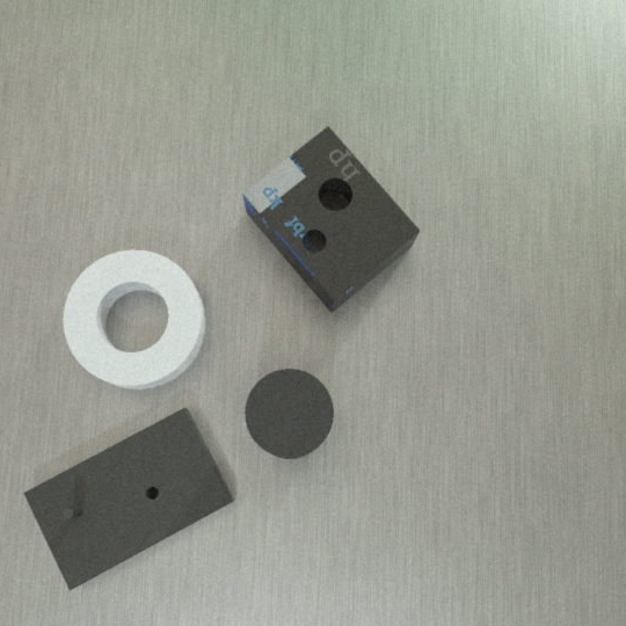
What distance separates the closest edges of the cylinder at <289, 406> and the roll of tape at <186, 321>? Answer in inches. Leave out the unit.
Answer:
1.5
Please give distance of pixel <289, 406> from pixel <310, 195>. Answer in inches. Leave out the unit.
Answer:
4.3
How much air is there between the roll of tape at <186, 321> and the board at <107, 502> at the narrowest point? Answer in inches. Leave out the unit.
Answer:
0.6
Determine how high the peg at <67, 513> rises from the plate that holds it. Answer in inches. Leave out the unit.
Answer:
0.7
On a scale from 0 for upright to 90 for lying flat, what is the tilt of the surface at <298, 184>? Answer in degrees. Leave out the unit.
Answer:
90
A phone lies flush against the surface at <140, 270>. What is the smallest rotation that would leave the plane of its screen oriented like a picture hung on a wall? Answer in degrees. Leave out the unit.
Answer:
90
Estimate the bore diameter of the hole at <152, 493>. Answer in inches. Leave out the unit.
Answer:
0.2
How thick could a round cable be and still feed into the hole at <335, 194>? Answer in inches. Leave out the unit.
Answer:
0.6
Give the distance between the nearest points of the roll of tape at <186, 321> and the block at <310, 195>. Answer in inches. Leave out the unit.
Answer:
1.6
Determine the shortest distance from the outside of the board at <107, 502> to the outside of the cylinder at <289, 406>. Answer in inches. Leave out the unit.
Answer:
0.9
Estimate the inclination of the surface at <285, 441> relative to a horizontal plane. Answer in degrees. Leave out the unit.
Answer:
0
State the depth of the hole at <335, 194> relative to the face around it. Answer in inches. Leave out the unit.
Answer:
0.8
